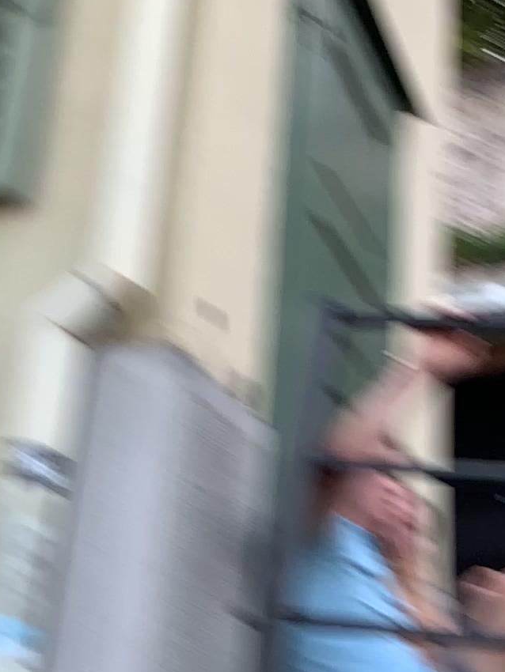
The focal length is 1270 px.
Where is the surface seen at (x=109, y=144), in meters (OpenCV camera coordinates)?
(-0.30, -0.41, 2.69)

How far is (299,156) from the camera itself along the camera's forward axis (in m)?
3.15

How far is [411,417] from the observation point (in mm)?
2489

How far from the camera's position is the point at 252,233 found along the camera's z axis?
2.79 m

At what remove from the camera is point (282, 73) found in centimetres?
309

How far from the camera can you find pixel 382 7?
400 cm

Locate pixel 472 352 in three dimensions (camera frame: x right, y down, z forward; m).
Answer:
(0.44, 0.03, 2.51)

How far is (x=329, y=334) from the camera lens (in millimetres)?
2567

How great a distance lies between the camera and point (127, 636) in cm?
217

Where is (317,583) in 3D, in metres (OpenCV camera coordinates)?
(0.13, 0.51, 2.60)

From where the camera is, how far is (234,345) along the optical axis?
2.62 meters

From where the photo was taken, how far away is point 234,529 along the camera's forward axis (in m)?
2.50
